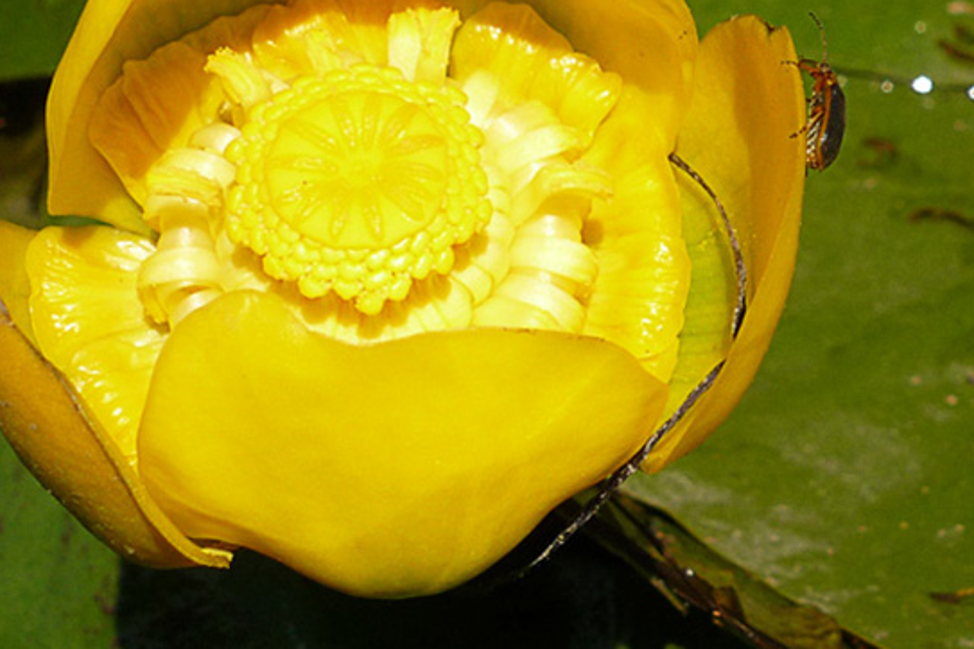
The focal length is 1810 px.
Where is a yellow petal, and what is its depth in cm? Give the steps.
Pixel: (381, 440)
Endpoints: (140, 443), (643, 440)
Size in the image = sqrt((643 - 140)^2 + (443 - 440)^2) = 503 px
True size: about 2.6 cm
Distance from the camera = focal length * true size / size in the image = 1810 * 2.6 / 503 = 9.4 cm
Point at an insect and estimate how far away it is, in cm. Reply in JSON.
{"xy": [824, 108], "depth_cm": 11.8}
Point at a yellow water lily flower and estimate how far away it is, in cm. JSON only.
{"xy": [377, 228], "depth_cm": 10.8}
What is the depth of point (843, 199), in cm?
14.1
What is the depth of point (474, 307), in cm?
11.1
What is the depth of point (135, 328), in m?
0.11
